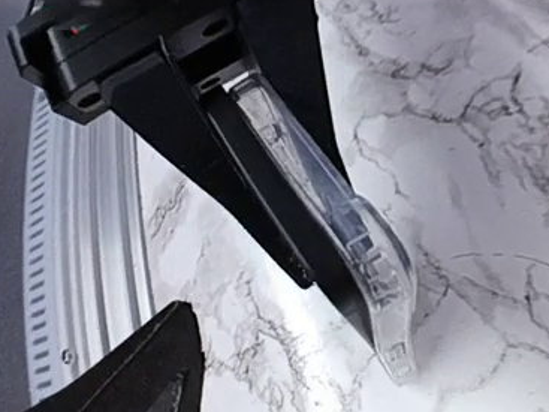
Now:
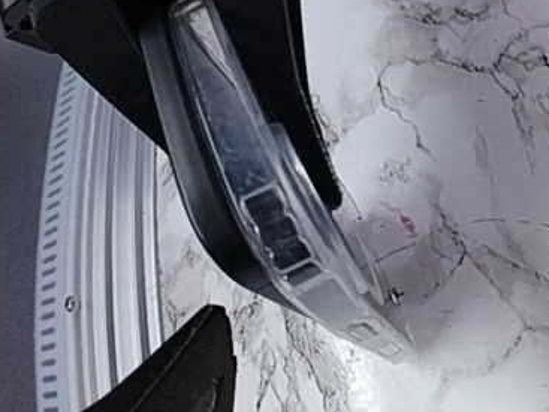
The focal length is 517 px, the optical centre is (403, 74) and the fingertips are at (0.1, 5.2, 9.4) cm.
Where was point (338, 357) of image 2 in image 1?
[343, 386]
